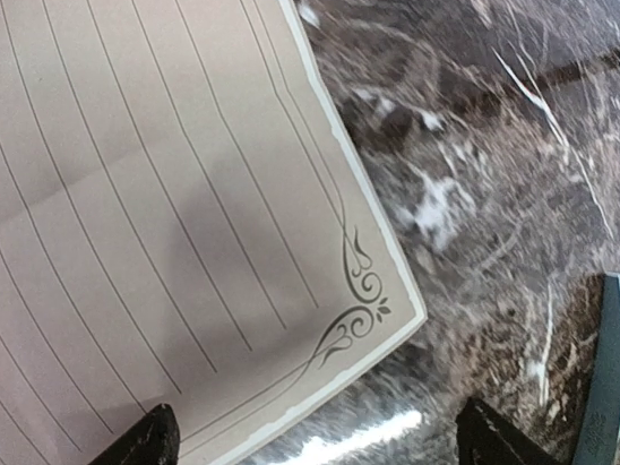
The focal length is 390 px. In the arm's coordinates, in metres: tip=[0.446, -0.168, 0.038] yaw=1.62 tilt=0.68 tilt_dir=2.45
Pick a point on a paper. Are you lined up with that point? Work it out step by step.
Paper: at (178, 241)
Going straight down, the gripper lands at: (287, 399)
Offset right in the image: about -0.031 m
Offset up in the image: about 0.050 m
Image right, in the arm's axes = (cos(yaw), sin(yaw)) = (cos(1.62), sin(1.62)) = (-0.049, 0.999)
Image up, in the arm's axes = (-sin(yaw), cos(yaw)) = (-0.999, -0.049)
Move = offset right * image right + offset up * image up = -0.031 * (-0.049, 0.999) + 0.050 * (-0.999, -0.049) = (-0.048, -0.033) m
Target = tip + move = (0.446, -0.168) + (-0.048, -0.033) = (0.398, -0.201) m
Distance to move = sqrt((-0.048)^2 + (-0.033)^2) = 0.058 m
Lined up (within 0.02 m)? 0.058 >= 0.02, so no
